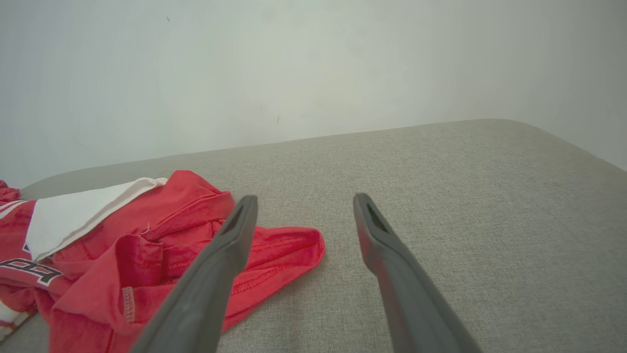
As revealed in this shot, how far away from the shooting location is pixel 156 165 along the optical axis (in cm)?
42.0

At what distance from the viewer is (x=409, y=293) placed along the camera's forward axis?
65 millimetres

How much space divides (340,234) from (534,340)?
148 mm

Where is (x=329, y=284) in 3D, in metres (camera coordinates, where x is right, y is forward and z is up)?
(0.012, 0.186, -0.068)

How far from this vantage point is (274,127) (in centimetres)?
62.1

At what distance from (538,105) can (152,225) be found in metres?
0.800

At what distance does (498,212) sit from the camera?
8.78 inches

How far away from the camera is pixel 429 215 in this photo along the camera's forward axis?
0.748 feet

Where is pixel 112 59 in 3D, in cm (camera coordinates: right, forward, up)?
(-47.4, 54.3, 32.0)

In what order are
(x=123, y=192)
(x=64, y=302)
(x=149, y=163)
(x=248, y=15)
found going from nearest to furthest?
(x=64, y=302)
(x=123, y=192)
(x=149, y=163)
(x=248, y=15)

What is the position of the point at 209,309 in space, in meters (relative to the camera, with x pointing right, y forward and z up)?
(-0.028, 0.063, -0.030)

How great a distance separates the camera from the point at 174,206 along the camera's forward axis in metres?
0.213

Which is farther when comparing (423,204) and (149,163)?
(149,163)

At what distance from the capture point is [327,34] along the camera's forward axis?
508mm

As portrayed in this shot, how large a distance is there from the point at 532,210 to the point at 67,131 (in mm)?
994

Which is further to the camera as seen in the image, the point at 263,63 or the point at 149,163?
the point at 263,63

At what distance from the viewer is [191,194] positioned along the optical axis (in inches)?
8.61

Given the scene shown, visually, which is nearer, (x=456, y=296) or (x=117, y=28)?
(x=456, y=296)

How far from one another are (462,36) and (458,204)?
0.467 m

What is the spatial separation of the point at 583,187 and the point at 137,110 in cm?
84.5

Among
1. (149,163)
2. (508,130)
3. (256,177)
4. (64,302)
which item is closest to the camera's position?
(64,302)

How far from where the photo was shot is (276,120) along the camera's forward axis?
61.1 cm

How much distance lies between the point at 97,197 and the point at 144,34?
0.475 meters
